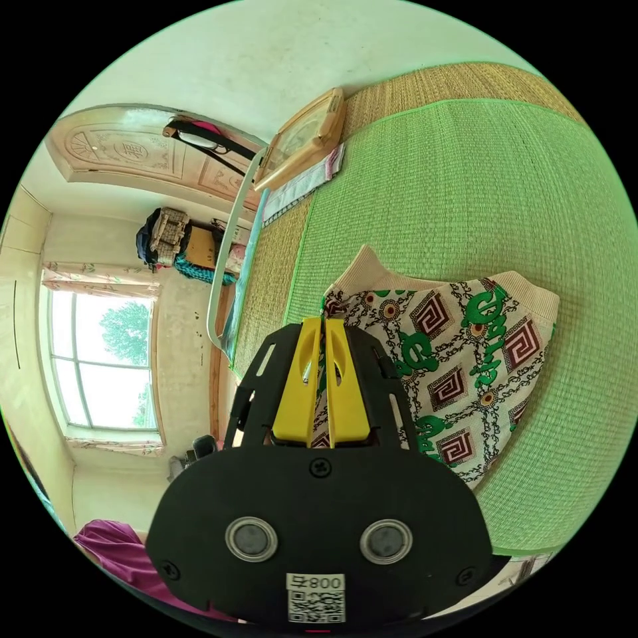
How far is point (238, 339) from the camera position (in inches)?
25.31

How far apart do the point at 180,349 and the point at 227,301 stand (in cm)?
114.0

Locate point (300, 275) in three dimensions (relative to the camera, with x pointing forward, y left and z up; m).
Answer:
(0.423, 0.040, 0.115)

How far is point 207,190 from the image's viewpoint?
1.282 m

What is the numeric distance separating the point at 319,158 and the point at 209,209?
1.712 metres

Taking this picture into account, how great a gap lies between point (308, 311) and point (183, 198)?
1.924m

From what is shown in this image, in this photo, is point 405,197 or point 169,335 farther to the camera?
point 169,335

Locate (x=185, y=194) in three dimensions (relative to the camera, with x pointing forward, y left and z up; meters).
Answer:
(1.236, 1.259, 1.238)

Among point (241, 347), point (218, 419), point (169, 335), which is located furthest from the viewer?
point (218, 419)

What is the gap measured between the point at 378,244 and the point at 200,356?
10.925 ft

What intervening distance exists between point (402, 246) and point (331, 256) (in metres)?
0.148

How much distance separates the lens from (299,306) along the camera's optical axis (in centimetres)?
40.6

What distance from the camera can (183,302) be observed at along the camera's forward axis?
2408 mm

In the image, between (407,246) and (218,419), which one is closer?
(407,246)

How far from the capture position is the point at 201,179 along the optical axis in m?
1.096

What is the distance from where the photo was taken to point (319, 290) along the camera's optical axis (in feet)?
1.196

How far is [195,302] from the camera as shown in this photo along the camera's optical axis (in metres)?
2.559

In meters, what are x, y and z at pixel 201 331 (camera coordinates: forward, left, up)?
(2.732, 1.928, -0.119)

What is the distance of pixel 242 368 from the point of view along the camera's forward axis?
1.972 ft

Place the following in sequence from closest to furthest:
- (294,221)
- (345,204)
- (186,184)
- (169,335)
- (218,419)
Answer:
(345,204) → (294,221) → (186,184) → (169,335) → (218,419)

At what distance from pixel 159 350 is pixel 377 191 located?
3.321m

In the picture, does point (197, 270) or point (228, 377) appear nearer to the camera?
point (197, 270)

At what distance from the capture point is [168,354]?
2379 mm
